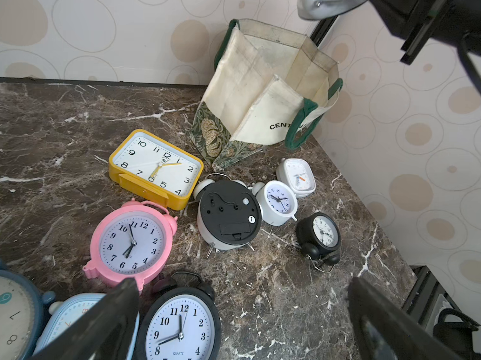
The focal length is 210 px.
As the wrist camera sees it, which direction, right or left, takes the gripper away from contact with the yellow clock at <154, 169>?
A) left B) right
B
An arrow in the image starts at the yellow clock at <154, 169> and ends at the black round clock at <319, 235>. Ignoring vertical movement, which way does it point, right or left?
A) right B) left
A
